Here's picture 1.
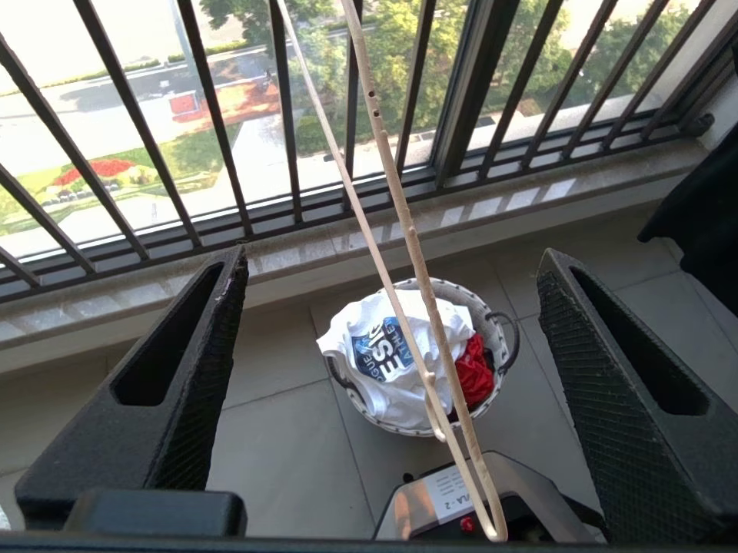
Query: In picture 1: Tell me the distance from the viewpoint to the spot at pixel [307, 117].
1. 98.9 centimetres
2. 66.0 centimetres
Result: 1
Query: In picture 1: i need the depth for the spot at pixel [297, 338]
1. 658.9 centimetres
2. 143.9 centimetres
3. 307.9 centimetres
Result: 2
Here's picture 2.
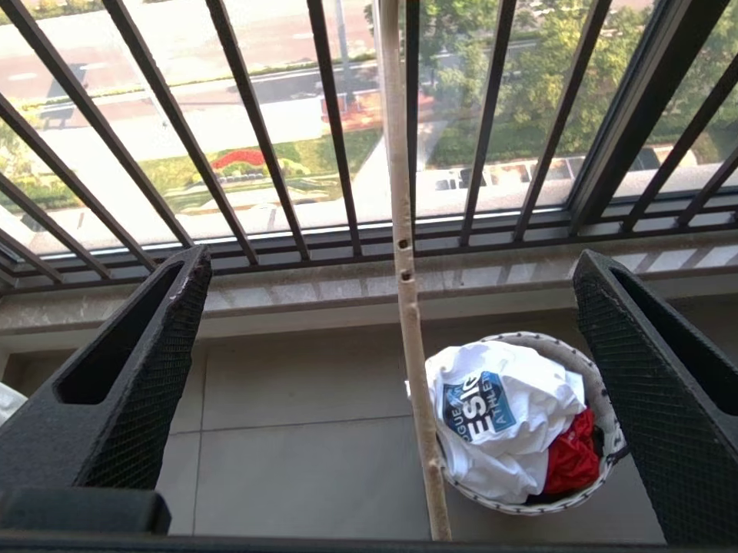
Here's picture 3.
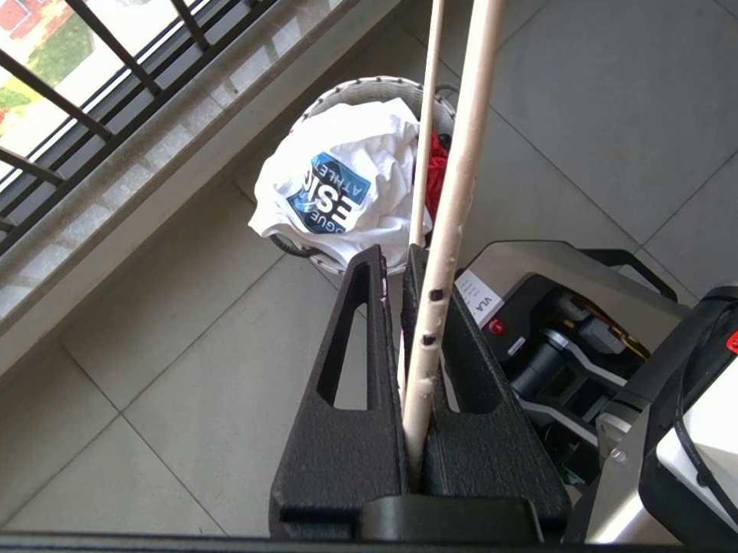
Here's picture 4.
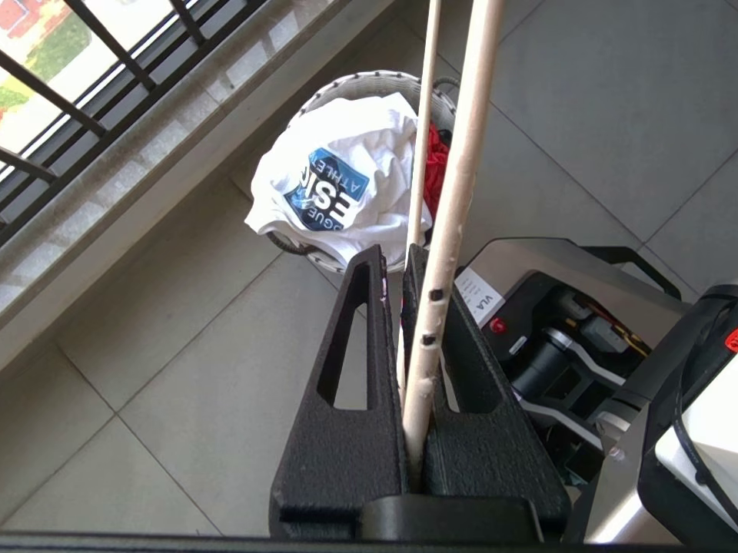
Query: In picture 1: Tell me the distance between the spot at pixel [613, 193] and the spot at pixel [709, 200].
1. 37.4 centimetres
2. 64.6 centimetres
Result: 2
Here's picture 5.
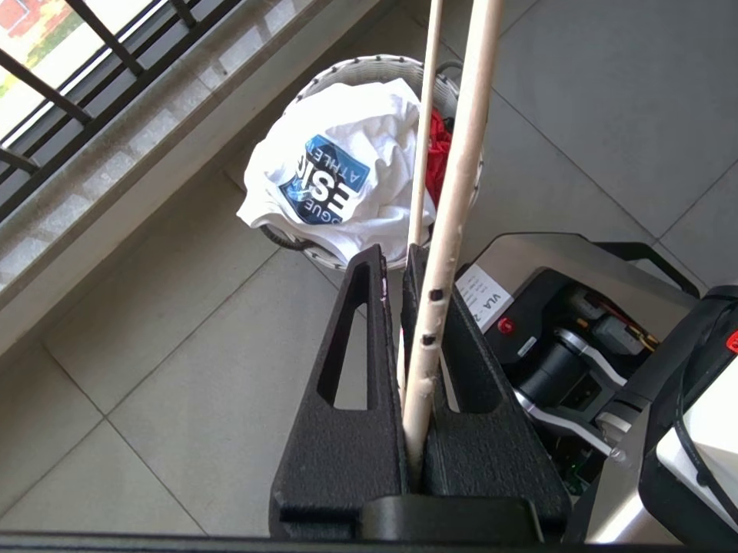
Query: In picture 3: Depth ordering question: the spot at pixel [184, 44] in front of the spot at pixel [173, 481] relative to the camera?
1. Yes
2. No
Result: 1
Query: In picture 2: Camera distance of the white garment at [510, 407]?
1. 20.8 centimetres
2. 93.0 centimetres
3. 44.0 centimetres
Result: 2
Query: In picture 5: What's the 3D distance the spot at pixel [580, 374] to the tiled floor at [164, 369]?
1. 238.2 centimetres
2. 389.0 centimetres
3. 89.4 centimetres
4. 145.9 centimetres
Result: 3
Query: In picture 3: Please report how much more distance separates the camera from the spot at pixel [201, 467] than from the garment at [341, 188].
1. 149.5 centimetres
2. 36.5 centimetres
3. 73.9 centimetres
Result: 2
